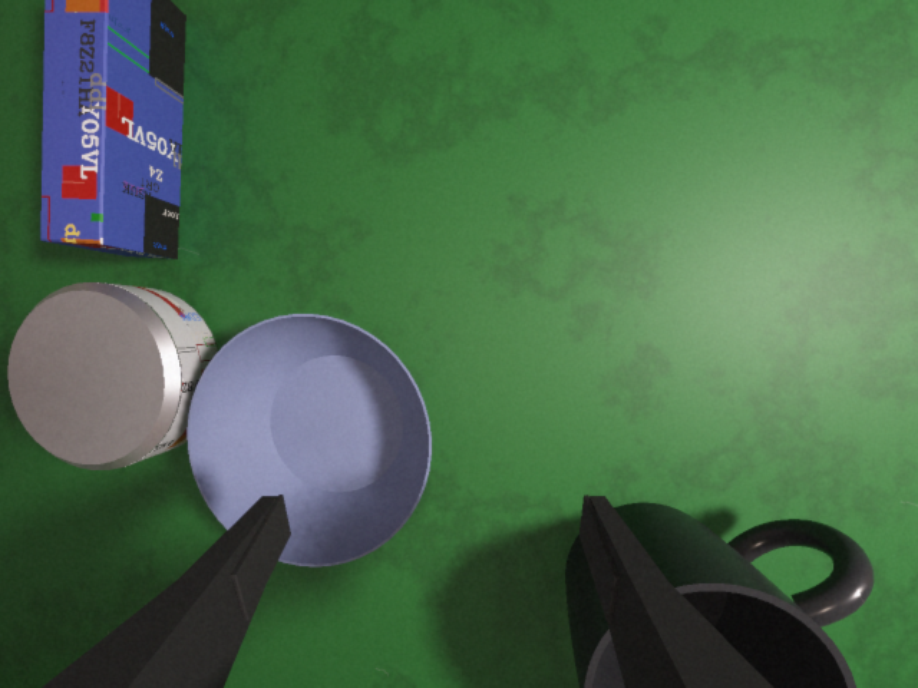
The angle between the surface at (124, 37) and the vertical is 0 degrees.
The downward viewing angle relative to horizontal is 83 degrees.
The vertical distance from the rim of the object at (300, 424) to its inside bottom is 3.1 cm.
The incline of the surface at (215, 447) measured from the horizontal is 63 degrees.
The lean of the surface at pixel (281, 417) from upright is 90 degrees.
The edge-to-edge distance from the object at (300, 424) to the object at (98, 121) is 6.4 cm.
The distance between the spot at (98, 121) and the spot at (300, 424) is 15.2 cm.
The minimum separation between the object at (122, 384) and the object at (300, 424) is 1.0 cm.
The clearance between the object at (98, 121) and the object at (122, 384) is 1.5 cm.
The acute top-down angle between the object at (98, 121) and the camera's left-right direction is 86 degrees.
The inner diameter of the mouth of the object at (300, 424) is 10.4 cm.
